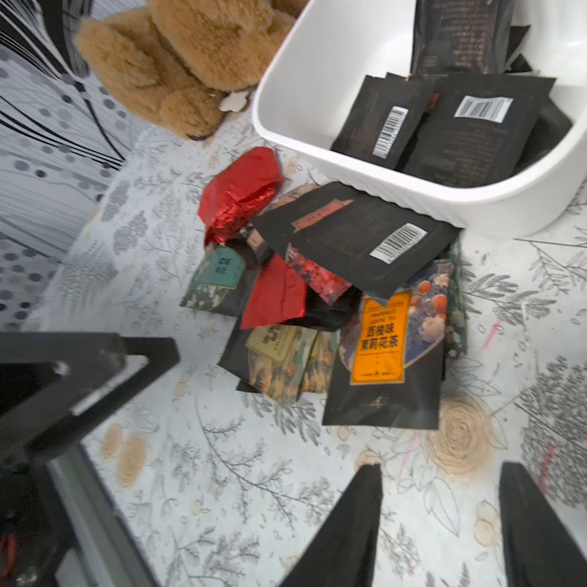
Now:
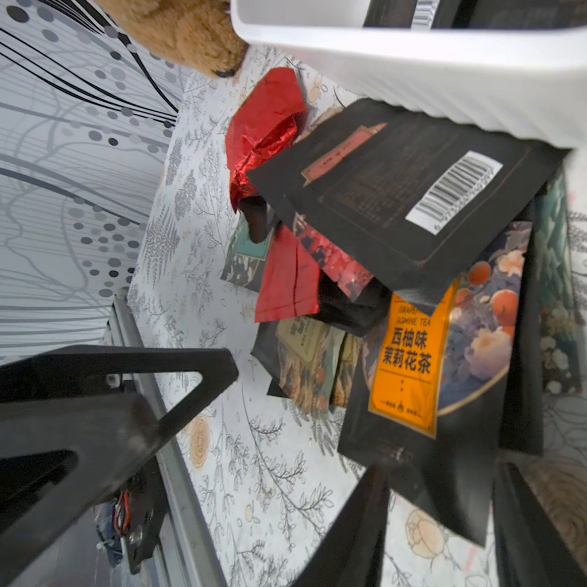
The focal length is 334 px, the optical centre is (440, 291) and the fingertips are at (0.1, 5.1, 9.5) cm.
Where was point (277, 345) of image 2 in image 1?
[247, 354]
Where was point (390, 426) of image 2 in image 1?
[369, 388]
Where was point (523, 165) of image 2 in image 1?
[438, 233]
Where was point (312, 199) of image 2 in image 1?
[302, 240]
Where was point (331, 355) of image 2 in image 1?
[302, 354]
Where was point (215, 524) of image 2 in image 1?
[148, 533]
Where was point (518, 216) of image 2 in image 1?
[436, 257]
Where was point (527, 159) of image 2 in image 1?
[440, 230]
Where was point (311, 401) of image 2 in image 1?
[282, 390]
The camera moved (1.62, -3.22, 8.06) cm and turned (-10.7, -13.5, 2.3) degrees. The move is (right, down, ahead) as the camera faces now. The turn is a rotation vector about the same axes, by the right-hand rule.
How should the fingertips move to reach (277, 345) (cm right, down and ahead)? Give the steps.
In image 1: (247, 354)
Lens distortion: small
Without the rotation = (247, 354) rotated by (10.7, 13.5, -2.3) degrees = (345, 293)
Disparity in x = 345 - 277 = 68 px
Pixels from centre = 345 - 440 = -95 px
Depth = (focal length * move right - pixels from centre * move ahead) / disparity = (334 * 1.62 - (-95) * 8.06) / 68 = (541.08 - (-765.7)) / 68 = 1306.78 / 68 = 19.2 cm
Right of the camera: about -9.4 cm
Down from the camera: about 2.9 cm
Offset = (right, down, depth) - fingertips = (-9.4, 2.9, 19.2) - (0.1, 5.1, 9.5) = (-9.5, -2.2, 9.7) cm
Would the fingertips close on that exact spot? no
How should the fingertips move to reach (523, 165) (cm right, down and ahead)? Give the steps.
In image 1: (438, 233)
Lens distortion: small
Without the rotation = (438, 233) rotated by (10.7, 13.5, -2.3) degrees = (516, 161)
Disparity in x = 516 - 523 = -7 px, too small to triangulate
Depth by eye: about 11.4 cm
Right of the camera: about 2.9 cm
Down from the camera: about -4.0 cm
Offset = (right, down, depth) - fingertips = (2.9, -4.0, 11.4) - (0.1, 5.1, 9.5) = (2.8, -9.1, 1.9) cm
Would the fingertips close on that exact spot? no
